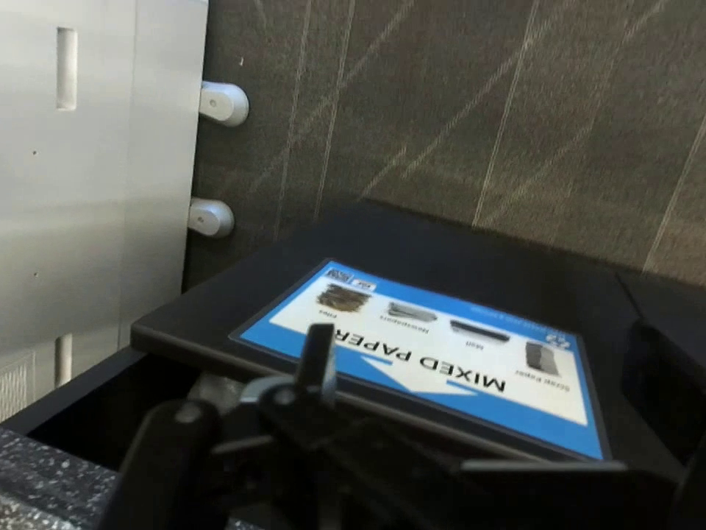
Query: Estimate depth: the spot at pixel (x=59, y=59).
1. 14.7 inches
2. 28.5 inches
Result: 2. 28.5 inches
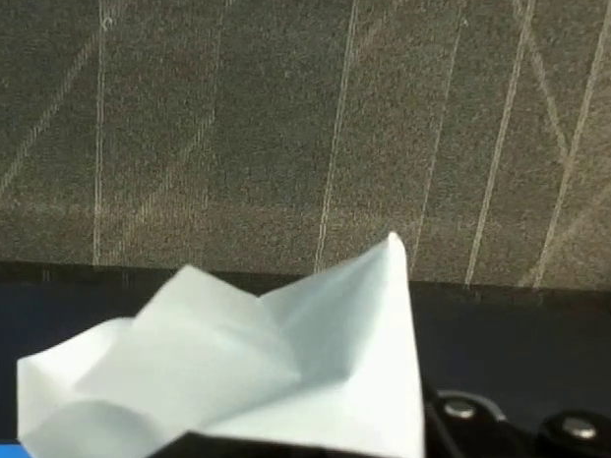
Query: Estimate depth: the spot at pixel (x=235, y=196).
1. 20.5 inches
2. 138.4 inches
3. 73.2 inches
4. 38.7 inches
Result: 4. 38.7 inches
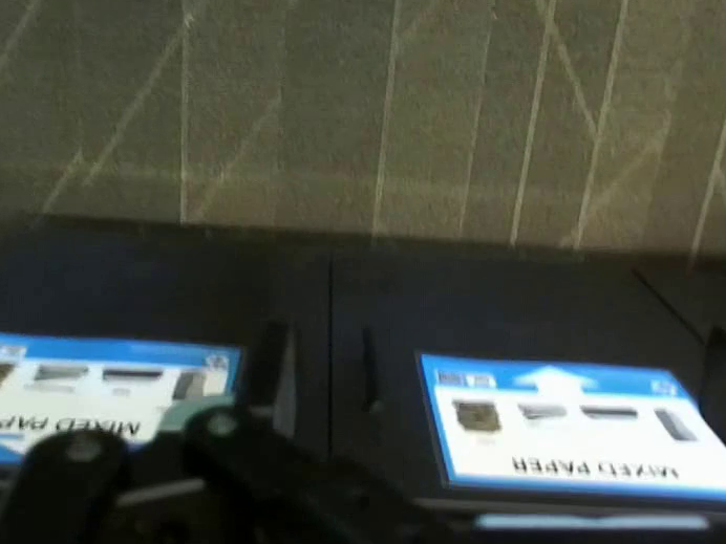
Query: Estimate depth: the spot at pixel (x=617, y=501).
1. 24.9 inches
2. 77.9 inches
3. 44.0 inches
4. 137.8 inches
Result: 1. 24.9 inches
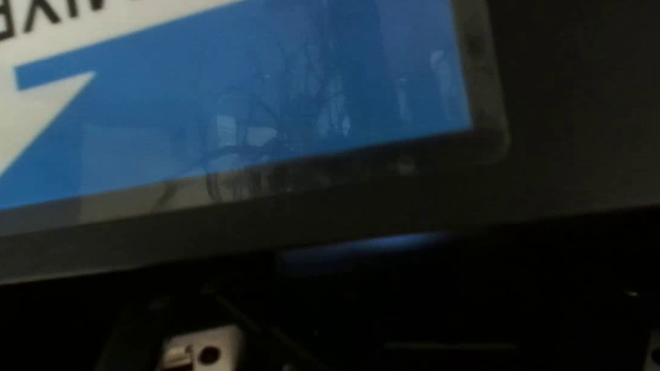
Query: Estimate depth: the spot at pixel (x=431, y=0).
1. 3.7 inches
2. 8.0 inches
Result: 1. 3.7 inches
